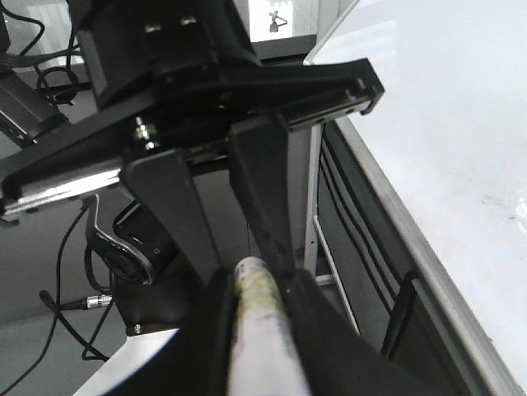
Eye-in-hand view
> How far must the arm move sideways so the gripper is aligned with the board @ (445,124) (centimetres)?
It's 20.0 cm to the right.
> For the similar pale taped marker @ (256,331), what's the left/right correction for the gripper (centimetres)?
Looks like 0.3 cm to the left.
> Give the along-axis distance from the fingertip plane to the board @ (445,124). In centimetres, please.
Roughly 34.1 cm ahead of the tips.
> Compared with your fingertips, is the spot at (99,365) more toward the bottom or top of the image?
The spot at (99,365) is closer to the bottom edge than the fingertips.
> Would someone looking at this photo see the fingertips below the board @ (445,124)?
Yes.
